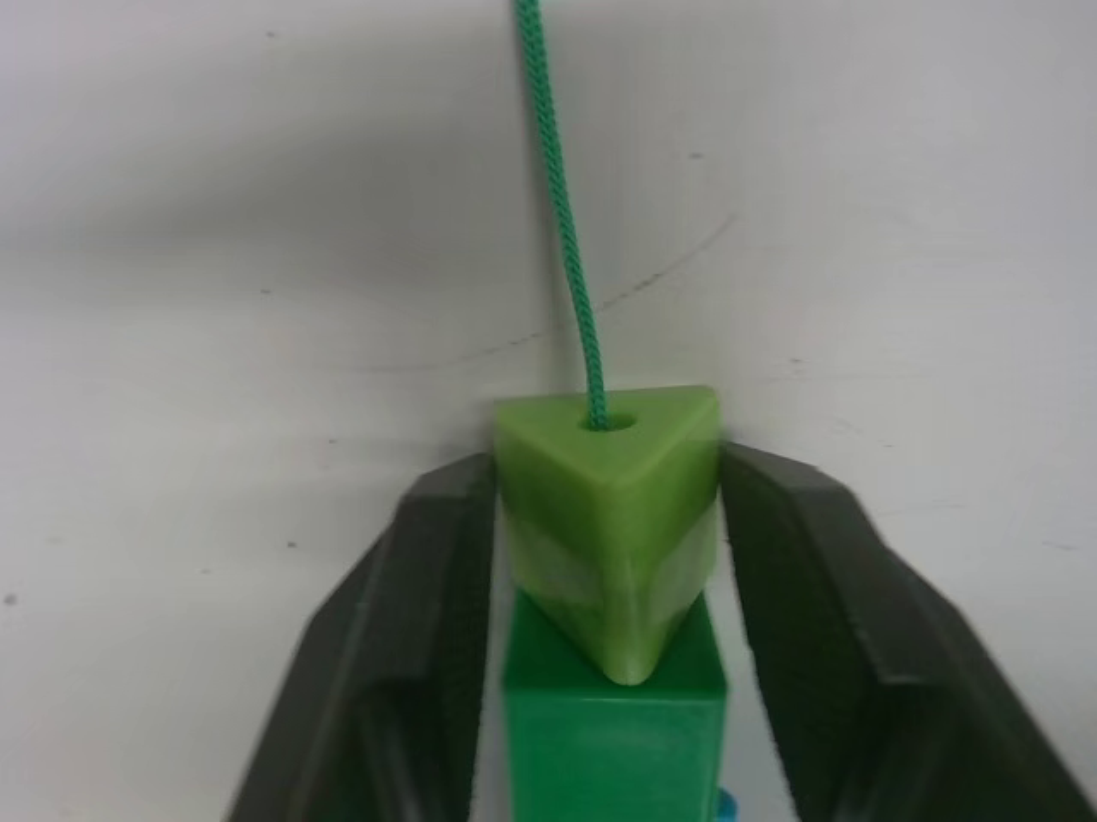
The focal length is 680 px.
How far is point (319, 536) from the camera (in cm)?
11.4
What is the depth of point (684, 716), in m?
0.087
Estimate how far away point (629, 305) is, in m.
0.098
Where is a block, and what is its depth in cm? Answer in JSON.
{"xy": [611, 509], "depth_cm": 7.7}
